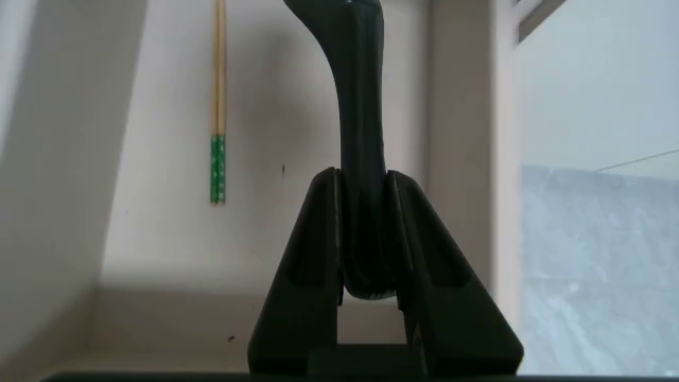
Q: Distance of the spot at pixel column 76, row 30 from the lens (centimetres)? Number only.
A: 27.2
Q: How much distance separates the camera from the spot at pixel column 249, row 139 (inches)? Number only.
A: 14.9
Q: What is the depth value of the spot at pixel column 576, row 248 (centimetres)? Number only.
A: 77.9
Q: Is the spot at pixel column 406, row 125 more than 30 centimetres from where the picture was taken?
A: Yes
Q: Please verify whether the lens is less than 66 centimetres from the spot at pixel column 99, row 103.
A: Yes
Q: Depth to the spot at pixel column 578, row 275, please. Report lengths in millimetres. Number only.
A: 771
